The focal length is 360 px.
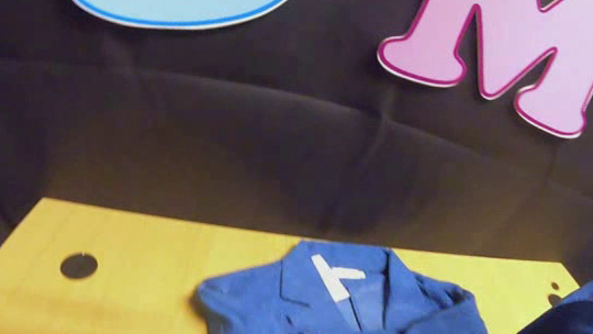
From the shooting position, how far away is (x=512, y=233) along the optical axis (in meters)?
0.58

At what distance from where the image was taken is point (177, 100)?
416 mm

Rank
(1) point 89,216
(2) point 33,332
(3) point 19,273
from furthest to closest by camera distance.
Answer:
(1) point 89,216, (3) point 19,273, (2) point 33,332

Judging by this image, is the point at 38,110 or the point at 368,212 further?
the point at 368,212

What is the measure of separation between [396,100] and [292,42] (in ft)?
0.51

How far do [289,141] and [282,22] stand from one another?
17.5 centimetres

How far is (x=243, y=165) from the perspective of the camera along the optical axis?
18.94 inches

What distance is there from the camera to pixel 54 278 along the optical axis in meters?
0.38

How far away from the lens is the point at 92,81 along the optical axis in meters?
0.39

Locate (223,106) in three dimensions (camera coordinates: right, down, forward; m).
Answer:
(-0.090, -0.088, 0.426)

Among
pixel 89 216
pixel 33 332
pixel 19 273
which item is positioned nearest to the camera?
pixel 33 332

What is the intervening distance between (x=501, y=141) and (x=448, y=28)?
20.7 centimetres

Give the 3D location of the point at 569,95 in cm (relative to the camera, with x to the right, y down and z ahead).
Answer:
(41.0, -14.5, 40.9)

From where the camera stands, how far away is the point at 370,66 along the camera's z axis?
40.4 centimetres

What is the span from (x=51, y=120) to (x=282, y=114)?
0.33m

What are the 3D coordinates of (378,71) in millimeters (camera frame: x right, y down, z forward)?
(98, -134, 408)

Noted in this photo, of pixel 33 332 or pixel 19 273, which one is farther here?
pixel 19 273

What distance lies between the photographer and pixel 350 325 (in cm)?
39.7

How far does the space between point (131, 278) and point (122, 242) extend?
0.275 feet

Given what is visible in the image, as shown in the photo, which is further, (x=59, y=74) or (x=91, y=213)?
(x=91, y=213)

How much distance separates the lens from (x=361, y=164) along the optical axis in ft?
1.60

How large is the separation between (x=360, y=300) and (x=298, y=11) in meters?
0.42

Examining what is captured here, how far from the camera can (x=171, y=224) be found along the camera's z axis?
52.9cm
